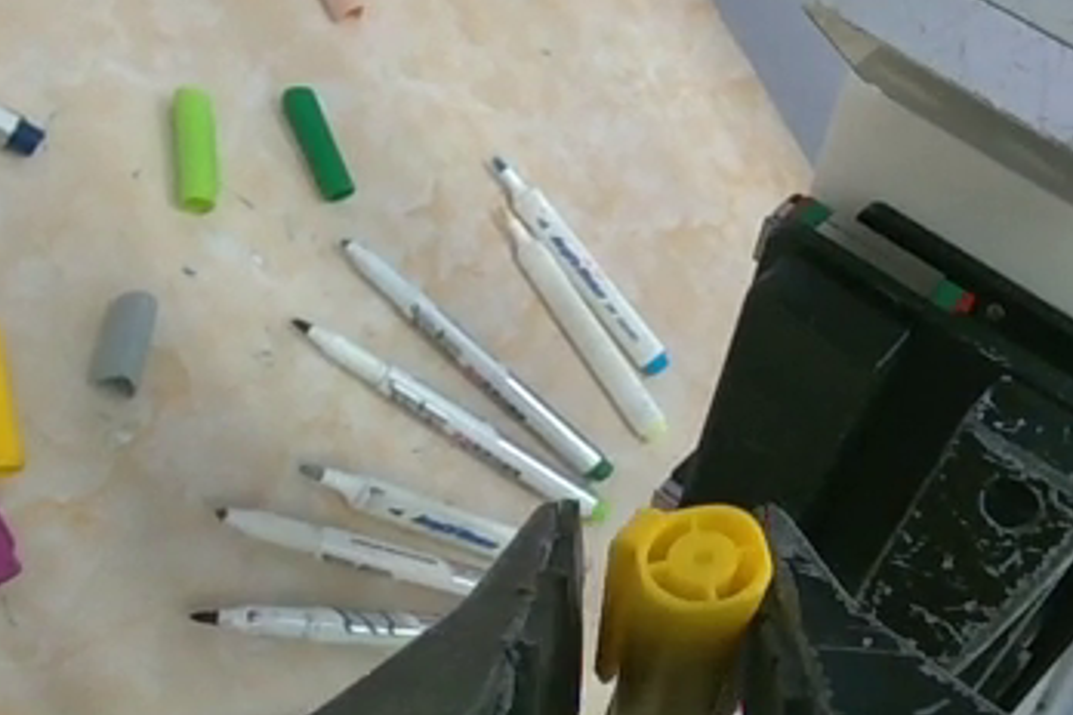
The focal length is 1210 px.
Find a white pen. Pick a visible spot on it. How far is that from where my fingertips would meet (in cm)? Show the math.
Where the fingertips would meet: pixel (664, 536), depth ≈ 14.9 cm
White pen: pixel (618, 315), depth ≈ 50.2 cm
Ahead = object depth - fingertip depth = 50.2 - 14.9 = 35.3 cm
Right of the fingertips ≈ -1.7 cm
Down from the fingertips ≈ -4.6 cm
Straight-line distance = √(ahead² + right² + down²) = √(35.3² + (-1.7)² + (-4.6)²) = 35.6 cm
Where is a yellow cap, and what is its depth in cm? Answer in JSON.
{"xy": [686, 571], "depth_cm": 12.0}
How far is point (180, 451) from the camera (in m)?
0.349
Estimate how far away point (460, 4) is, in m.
0.529
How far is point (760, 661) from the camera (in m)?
0.110
